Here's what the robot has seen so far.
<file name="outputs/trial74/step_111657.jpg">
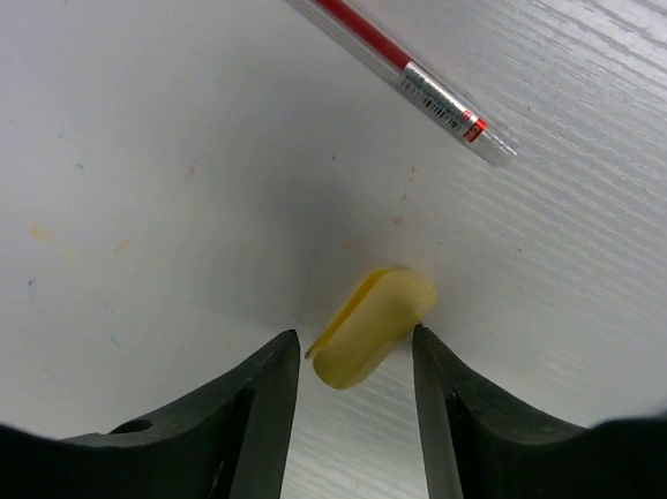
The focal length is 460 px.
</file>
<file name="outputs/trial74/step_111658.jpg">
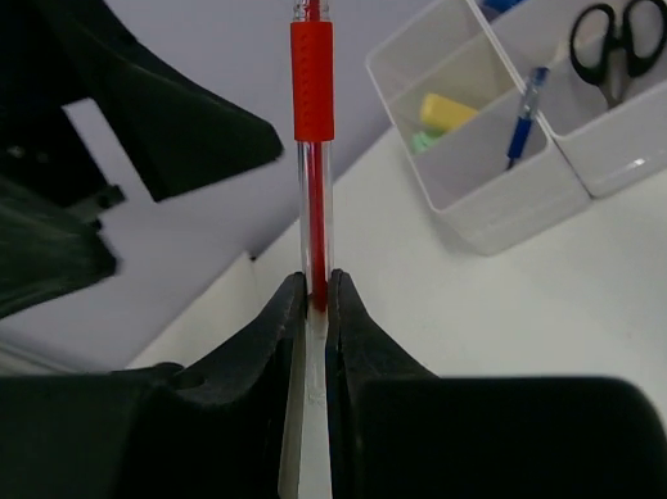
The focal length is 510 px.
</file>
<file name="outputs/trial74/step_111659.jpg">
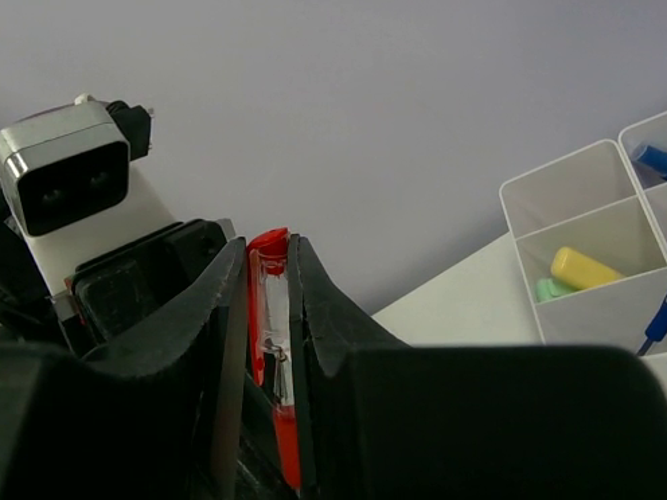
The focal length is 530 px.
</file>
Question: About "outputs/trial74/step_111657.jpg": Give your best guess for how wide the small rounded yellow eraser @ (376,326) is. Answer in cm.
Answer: 2 centimeters.

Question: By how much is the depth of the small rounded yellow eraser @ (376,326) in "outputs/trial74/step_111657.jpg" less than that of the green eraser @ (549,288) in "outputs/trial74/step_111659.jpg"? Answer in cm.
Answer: 26 centimeters.

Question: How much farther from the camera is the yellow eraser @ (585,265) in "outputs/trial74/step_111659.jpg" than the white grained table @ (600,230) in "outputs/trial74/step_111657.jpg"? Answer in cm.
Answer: 25 centimeters.

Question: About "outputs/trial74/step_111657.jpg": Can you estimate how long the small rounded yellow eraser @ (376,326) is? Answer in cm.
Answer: 5 centimeters.

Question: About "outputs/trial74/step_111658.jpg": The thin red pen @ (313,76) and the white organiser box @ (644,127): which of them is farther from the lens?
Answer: The white organiser box.

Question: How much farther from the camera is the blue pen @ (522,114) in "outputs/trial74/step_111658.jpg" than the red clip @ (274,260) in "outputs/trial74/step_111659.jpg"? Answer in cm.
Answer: 19 centimeters.

